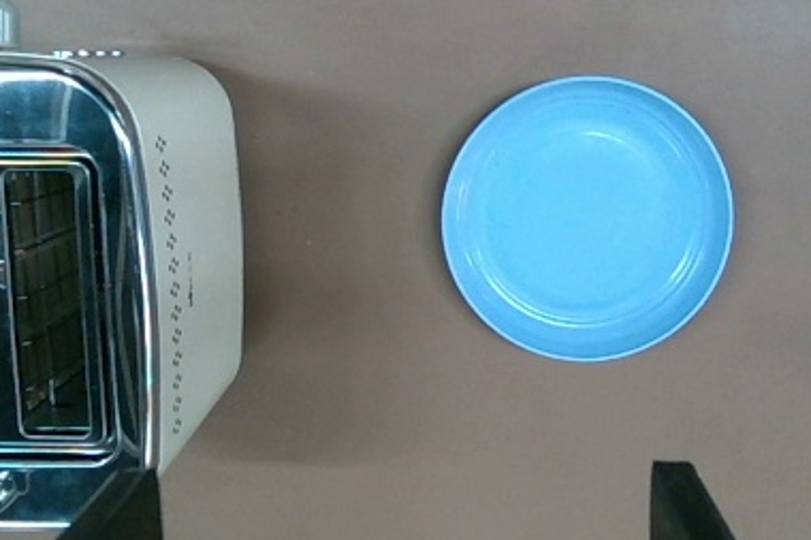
[request] Which is nearer the gripper, the blue plate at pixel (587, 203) or the toaster?
[reply] The toaster
